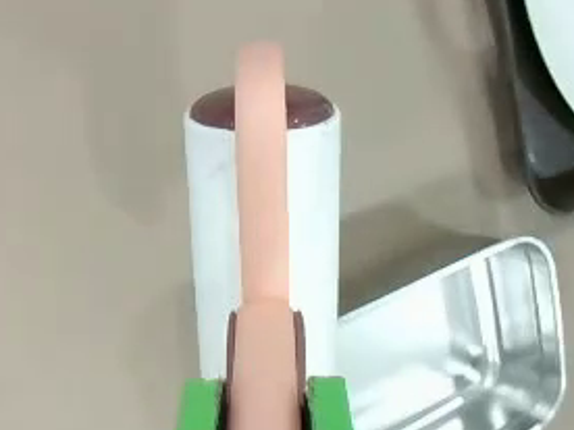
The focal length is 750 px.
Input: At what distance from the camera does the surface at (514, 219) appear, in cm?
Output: About 47.0 cm.
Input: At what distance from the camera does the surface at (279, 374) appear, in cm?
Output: About 15.8 cm.
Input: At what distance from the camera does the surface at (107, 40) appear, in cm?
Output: About 34.0 cm.
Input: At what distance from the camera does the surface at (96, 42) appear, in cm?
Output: About 33.8 cm.
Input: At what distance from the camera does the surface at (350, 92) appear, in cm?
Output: About 40.3 cm.
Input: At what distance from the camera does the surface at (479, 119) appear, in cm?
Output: About 44.6 cm.
